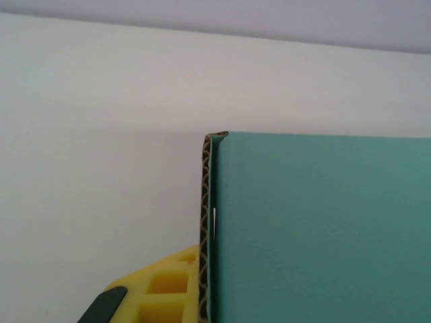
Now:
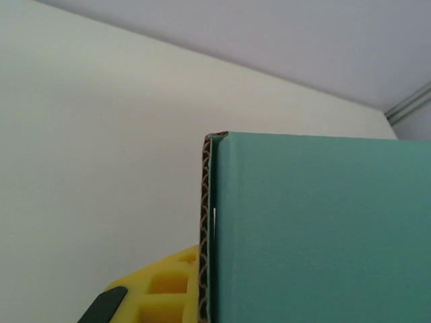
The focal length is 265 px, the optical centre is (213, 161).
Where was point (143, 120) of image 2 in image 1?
[185, 108]
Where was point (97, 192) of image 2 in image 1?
[146, 179]
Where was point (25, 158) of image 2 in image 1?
[81, 154]
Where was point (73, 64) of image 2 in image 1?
[117, 69]
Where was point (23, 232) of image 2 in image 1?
[83, 219]
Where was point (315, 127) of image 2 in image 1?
[379, 91]
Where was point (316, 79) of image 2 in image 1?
[373, 38]
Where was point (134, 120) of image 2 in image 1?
[176, 109]
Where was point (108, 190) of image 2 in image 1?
[157, 176]
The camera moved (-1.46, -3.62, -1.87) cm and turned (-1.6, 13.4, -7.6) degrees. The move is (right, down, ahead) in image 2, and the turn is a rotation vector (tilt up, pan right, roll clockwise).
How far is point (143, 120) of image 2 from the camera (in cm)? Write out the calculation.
Match in image 1: (185, 108)
Lens distortion: small
Corrected for the turn = (185, 108) rotated by (1.6, -13.4, 7.6) degrees = (128, 90)
Parallax in y = 90 - 120 = -30 px
Pixels from centre = 90 - 161 = -71 px
Depth = (focal length * move down - pixels from centre * move ahead) / parallax = (265 * (-3.62) - (-71) * (-1.87)) / (-30) = (-959.3 - 132.77) / (-30) = -1092.07 / (-30) = 36.4 cm
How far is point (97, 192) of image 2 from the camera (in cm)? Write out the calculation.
Match in image 1: (146, 179)
Lens distortion: small
Corrected for the turn = (146, 179) rotated by (1.6, -13.4, 7.6) degrees = (73, 159)
Parallax in y = 159 - 192 = -33 px
Pixels from centre = 159 - 161 = -2 px
Depth = (focal length * move down - pixels from centre * move ahead) / parallax = (265 * (-3.62) - (-2) * (-1.87)) / (-33) = (-959.3 - 3.74) / (-33) = -963.04 / (-33) = 29.2 cm
